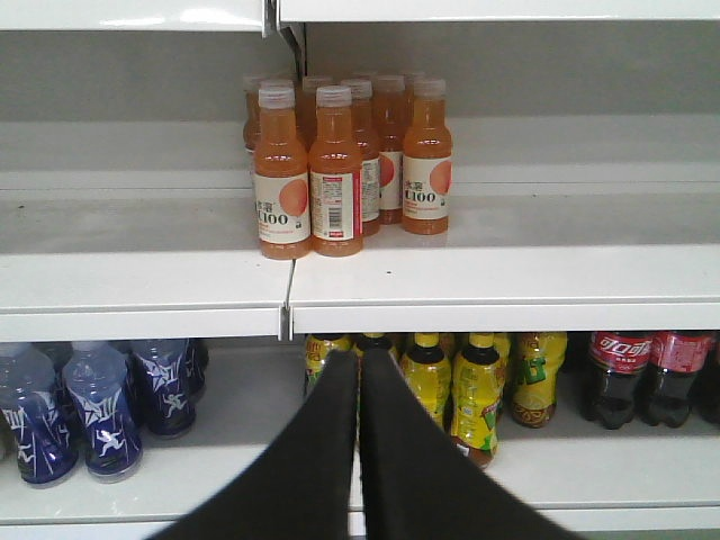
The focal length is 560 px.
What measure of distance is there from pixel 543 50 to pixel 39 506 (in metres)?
0.909

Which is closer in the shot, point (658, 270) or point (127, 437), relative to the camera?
point (658, 270)

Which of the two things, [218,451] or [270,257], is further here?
[218,451]

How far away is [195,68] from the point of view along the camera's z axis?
0.801 m

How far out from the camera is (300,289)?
23.81 inches

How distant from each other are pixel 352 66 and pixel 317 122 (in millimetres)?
225

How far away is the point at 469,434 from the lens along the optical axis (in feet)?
2.389

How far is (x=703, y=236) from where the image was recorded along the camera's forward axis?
726 millimetres

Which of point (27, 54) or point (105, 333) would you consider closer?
point (105, 333)

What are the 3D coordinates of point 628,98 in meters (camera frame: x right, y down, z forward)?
(0.403, -0.231, 0.831)

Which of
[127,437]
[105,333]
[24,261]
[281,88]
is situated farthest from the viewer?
[127,437]

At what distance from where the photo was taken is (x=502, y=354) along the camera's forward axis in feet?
2.349

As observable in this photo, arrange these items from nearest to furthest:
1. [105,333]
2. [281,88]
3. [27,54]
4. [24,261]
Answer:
[105,333], [281,88], [24,261], [27,54]

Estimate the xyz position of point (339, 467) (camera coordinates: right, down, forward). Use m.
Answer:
(-0.002, 0.028, 0.074)

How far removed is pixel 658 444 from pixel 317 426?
34.14 inches

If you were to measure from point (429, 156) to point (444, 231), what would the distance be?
0.357 feet

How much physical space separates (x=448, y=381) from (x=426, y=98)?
358 mm

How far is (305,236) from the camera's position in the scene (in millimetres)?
674

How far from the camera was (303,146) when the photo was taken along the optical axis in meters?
0.641

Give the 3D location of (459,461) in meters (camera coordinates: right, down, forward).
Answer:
(0.014, 0.028, 0.076)

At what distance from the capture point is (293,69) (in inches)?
31.95

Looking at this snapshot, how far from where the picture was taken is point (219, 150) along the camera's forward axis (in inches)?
33.49

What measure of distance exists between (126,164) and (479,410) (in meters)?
0.625
